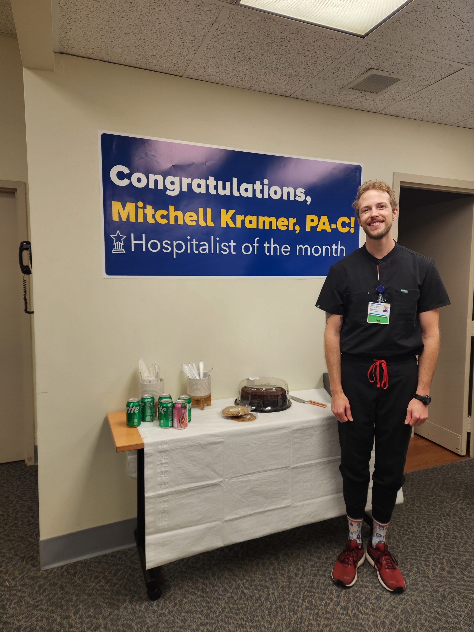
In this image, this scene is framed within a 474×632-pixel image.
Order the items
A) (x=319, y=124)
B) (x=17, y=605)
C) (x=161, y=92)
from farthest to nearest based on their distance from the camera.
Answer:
1. (x=319, y=124)
2. (x=161, y=92)
3. (x=17, y=605)

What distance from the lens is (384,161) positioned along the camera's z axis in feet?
8.75

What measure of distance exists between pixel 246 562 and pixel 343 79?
2.55 meters

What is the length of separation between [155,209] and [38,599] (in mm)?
1898

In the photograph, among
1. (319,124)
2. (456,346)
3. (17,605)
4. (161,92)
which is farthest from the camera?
(456,346)

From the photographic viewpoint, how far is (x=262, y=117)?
2295mm

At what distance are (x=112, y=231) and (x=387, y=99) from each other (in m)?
1.78

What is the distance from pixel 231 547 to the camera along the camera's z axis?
2.16m

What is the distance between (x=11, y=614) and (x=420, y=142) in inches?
137

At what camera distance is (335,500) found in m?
2.15

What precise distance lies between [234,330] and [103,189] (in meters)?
1.03

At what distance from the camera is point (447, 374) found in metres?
3.34

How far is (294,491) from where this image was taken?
81.0 inches

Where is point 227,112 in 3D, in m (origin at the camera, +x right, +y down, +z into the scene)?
(-0.05, -1.12, 2.21)

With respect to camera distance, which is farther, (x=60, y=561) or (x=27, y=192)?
(x=27, y=192)

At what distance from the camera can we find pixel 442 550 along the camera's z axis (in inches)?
84.2

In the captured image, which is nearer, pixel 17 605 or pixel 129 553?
pixel 17 605

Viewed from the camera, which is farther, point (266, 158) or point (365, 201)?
point (266, 158)

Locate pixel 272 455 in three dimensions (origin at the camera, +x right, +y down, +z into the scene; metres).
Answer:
(0.18, 0.69, 1.99)

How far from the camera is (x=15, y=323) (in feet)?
9.53

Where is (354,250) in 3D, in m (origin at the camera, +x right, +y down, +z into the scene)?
(0.72, -0.40, 2.46)

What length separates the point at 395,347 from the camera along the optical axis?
72.6 inches

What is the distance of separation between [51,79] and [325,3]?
1250 mm
